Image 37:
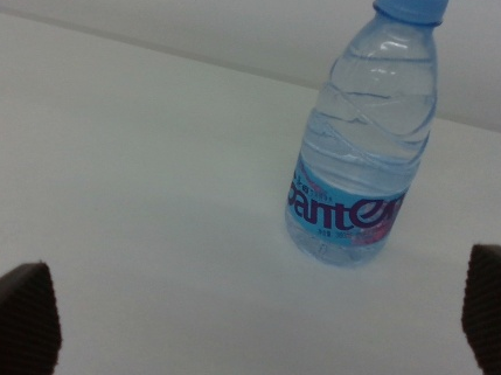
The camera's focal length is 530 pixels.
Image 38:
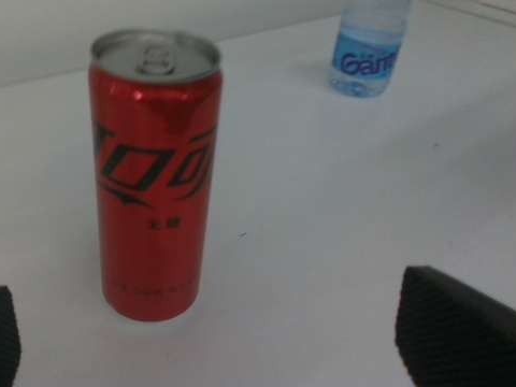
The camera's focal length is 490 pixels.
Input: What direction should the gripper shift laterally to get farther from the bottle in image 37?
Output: Left.
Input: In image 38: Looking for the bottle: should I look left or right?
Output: Right.
